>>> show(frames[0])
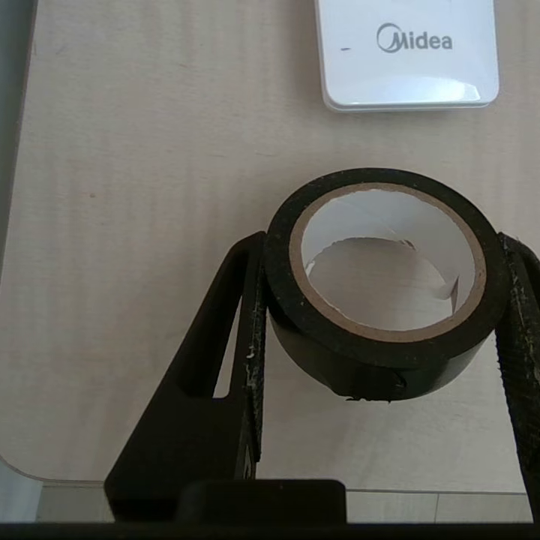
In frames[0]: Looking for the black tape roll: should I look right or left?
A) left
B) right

B)

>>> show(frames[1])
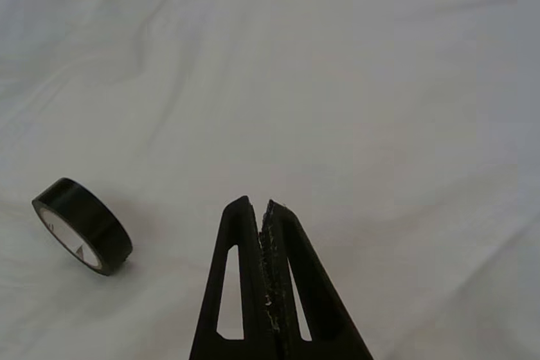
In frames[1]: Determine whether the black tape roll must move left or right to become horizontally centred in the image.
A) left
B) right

B)

